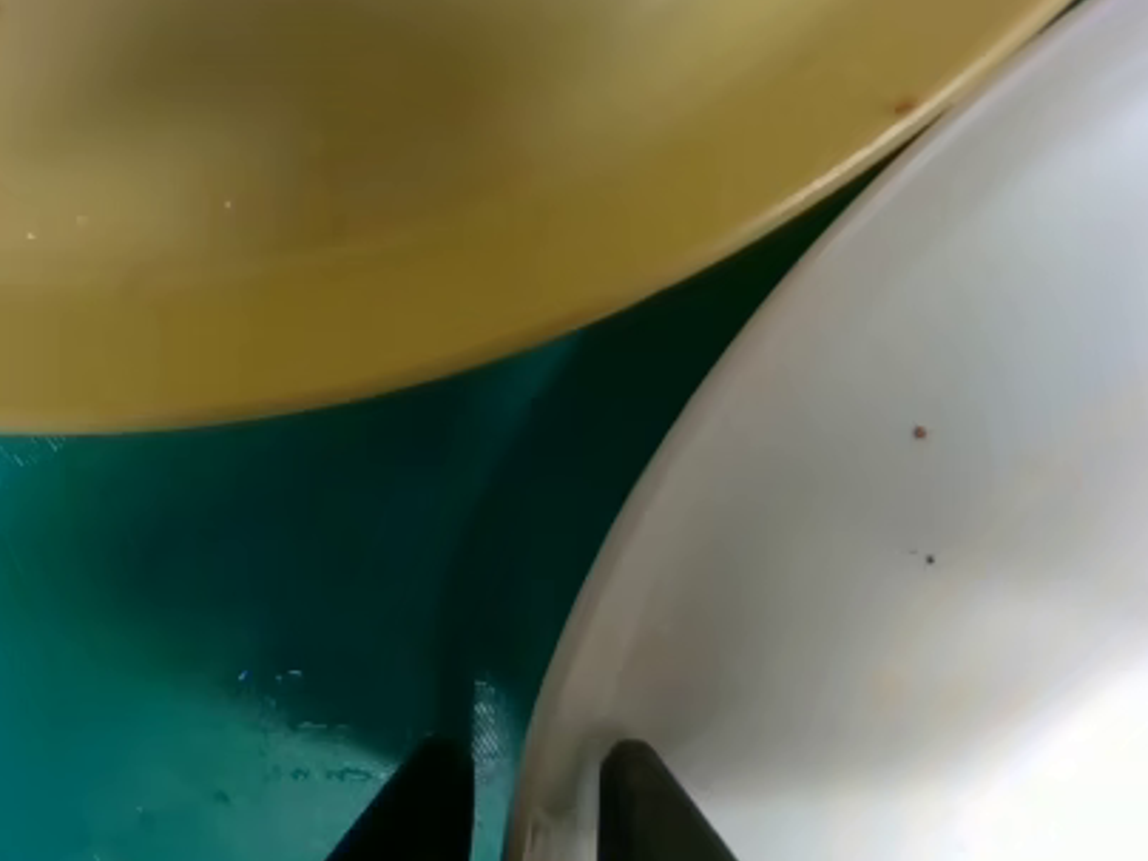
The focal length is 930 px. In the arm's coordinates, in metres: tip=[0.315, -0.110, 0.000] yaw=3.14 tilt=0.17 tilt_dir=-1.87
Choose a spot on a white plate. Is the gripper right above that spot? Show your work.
White plate: at (1052, 751)
Where the gripper would land: (526, 778)
Offset right in the image ≈ 0.060 m
Offset up in the image ≈ -0.001 m
Image right, in the arm's axes = (cos(yaw), sin(yaw)) = (cos(3.14), sin(3.14)) = (-1.000, 0.002)
Image up, in the arm's axes = (-sin(yaw), cos(yaw)) = (-0.002, -1.000)
Move = offset right × image right + offset up × image up = 0.060 × (-1.000, 0.002) + (-0.001) × (-0.002, -1.000) = (-0.060, 0.001) m
New position = tip + move = (0.315, -0.110) + (-0.060, 0.001) = (0.255, -0.109) m
Distance to move = √((-0.060)² + 0.001²) = 0.060 m
Lined up (within 0.02 m)? 0.060 ≥ 0.02, so no
